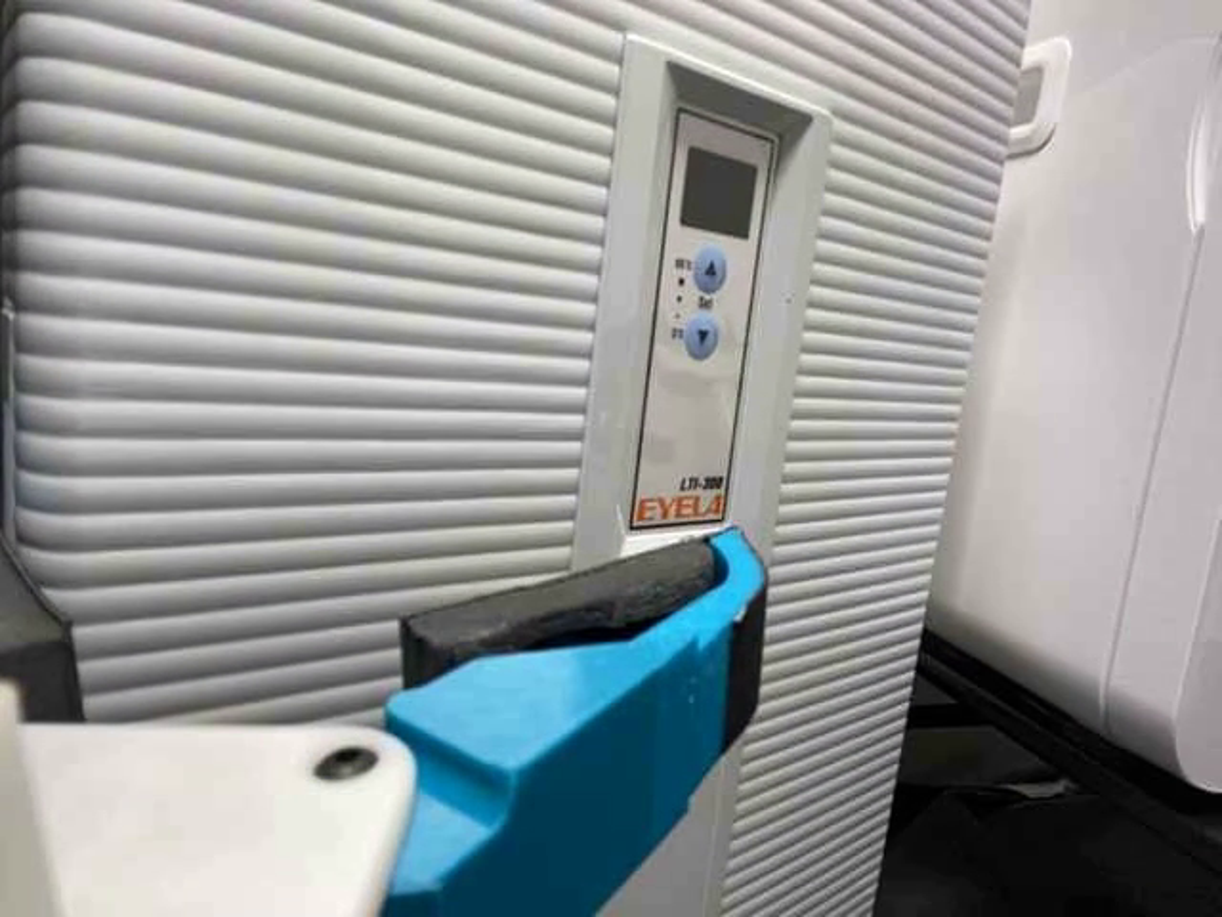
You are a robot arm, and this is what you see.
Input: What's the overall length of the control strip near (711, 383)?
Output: 111 mm.
